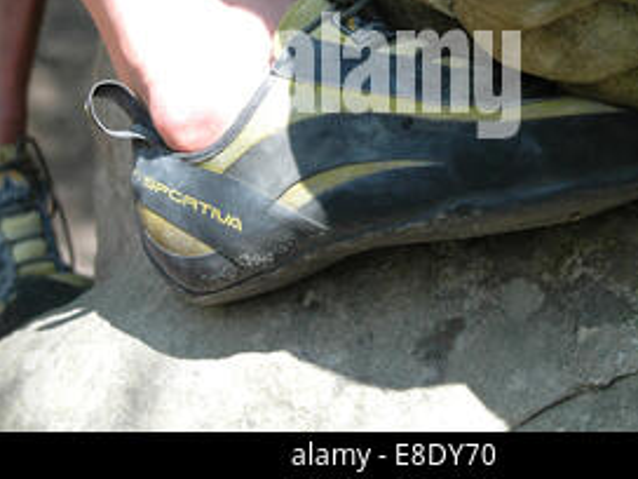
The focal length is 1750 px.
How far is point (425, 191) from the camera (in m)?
0.71
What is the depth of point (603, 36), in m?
0.69
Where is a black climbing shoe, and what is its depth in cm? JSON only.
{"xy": [378, 167], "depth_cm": 71.7}
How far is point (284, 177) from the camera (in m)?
0.73
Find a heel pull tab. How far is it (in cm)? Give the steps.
Location: (127, 106)
Edge pixels: (92, 88), (160, 144)
Size in pixels = √((160 − 92)² + (144 − 88)²) = 88 px
Real size ≈ 3.9 cm
Distance = focal length × real size ÷ size in pixels = 1750 × 3.9 ÷ 88 = 77.6 cm
